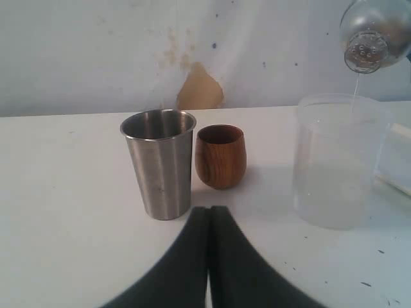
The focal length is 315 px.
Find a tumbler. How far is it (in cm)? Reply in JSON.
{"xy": [160, 163], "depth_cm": 35.0}
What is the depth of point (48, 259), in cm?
35.7
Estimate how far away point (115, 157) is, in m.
0.552
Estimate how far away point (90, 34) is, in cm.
66.5
